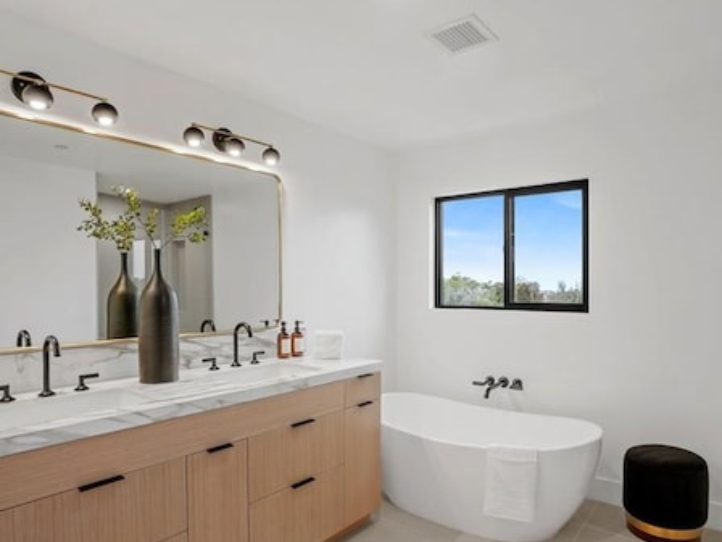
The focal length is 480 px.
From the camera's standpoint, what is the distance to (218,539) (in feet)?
6.52

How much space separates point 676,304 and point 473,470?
158cm

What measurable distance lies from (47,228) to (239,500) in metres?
1.44

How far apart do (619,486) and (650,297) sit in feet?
4.05

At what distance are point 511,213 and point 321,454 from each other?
224cm

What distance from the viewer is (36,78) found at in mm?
2079

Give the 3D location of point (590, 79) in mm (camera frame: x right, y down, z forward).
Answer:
(1277, -1052, 2675)

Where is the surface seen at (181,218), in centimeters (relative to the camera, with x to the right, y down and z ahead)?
(-95, -27, 265)

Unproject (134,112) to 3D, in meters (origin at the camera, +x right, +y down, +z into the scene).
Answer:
(-1.10, -0.77, 2.47)

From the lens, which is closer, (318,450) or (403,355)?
(318,450)

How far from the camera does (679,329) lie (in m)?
2.80

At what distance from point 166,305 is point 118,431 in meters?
0.71

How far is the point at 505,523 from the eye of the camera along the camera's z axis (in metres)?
2.51

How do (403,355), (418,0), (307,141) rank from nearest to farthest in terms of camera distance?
(418,0)
(307,141)
(403,355)

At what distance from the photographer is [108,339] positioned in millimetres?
2326

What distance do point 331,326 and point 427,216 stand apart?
1241mm

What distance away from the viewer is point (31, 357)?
2.08 metres

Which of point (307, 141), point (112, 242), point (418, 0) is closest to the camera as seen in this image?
point (418, 0)

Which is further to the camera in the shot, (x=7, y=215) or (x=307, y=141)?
(x=307, y=141)

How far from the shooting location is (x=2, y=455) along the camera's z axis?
4.78 feet

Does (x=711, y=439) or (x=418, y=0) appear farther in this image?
(x=711, y=439)

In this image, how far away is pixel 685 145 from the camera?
281 centimetres

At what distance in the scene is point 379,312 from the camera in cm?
395
